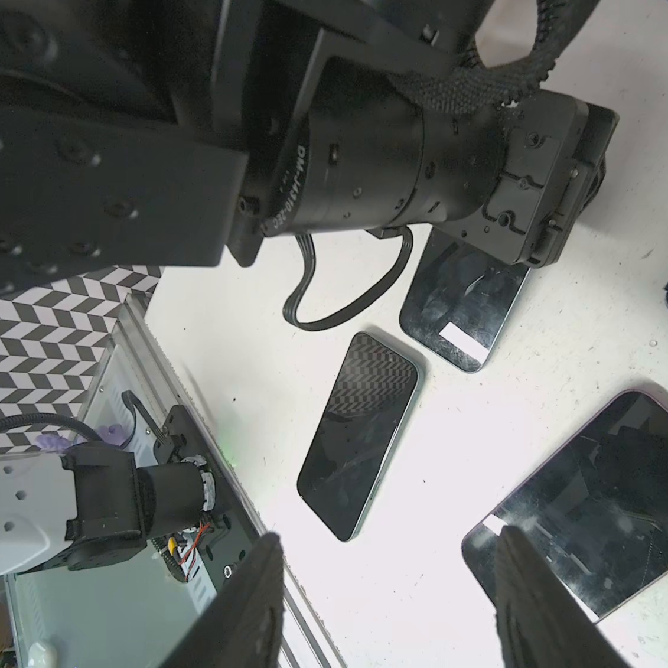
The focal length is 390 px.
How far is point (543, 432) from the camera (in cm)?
24.1
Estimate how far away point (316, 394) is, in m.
0.348
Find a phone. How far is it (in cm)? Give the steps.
Position in the image: (377, 381)
Opposite edges: (321, 520), (390, 348)
Apparent span = √((390 - 321)² + (520 - 348)²) = 185 px
Real span ≈ 14.5 cm
Distance = focal length · real span / apparent span = 390 · 14.5 / 185 = 30.6 cm
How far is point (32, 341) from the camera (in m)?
0.531
